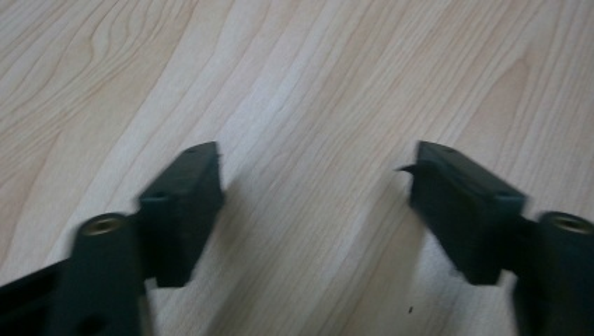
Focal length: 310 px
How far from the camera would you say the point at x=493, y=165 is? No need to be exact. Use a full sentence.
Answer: The camera depth at the point at x=493, y=165 is 4 inches.
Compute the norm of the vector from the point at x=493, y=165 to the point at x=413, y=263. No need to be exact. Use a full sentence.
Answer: The direct distance between the point at x=493, y=165 and the point at x=413, y=263 works out to 2 inches.
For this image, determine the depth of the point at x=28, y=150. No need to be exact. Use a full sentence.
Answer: The distance from the camera to the point at x=28, y=150 comes out to 4 inches.
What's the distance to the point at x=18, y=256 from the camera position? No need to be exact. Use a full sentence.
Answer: From the lens, the point at x=18, y=256 is about 4 inches away.
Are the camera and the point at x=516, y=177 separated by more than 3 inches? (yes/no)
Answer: Yes.
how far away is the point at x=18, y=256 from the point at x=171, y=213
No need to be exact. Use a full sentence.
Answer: Measured in 3D, the distance from the point at x=171, y=213 to the point at x=18, y=256 is 3 inches.
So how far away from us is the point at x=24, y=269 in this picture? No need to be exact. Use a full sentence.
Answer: The range from the camera to the point at x=24, y=269 is 4 inches.
